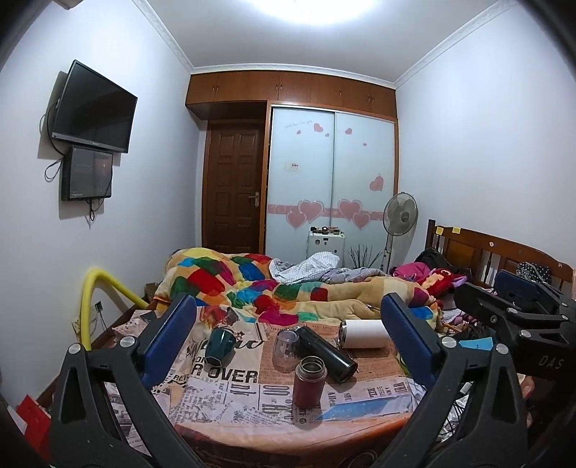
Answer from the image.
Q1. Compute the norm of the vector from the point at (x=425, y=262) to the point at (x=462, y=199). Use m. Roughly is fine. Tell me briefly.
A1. Approximately 0.6 metres.

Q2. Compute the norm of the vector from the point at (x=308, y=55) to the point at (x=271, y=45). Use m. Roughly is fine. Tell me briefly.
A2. Approximately 0.4 metres.

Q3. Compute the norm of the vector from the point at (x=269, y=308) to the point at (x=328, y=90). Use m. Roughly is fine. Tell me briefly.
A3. Approximately 2.4 metres.

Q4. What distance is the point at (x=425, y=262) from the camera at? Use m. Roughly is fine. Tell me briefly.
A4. About 1.4 metres from the camera.

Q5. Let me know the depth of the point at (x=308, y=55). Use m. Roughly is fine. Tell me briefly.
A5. 1.9 metres.

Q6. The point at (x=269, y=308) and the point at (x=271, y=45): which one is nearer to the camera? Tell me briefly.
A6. the point at (x=269, y=308)

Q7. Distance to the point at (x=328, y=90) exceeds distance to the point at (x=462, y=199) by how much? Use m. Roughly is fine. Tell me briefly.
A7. Something like 0.9 metres.

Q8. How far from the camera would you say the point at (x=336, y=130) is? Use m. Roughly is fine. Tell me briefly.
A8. I'd estimate 2.3 metres.

